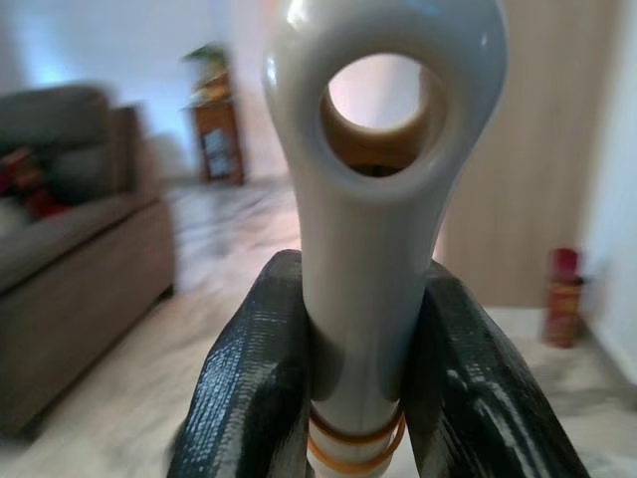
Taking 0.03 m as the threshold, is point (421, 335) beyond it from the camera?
Yes.
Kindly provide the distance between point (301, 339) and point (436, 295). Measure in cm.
2.6 cm.
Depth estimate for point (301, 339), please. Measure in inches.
2.5 in.
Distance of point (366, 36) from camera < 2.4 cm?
No.
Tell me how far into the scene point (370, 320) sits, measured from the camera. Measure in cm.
6.4 cm.
